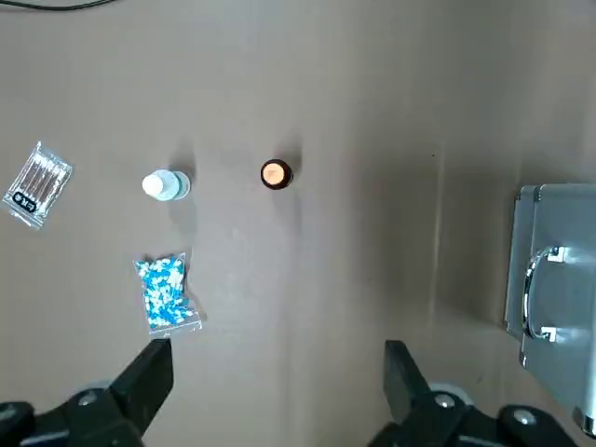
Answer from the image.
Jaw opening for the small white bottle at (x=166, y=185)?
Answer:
About 4.5 cm across.
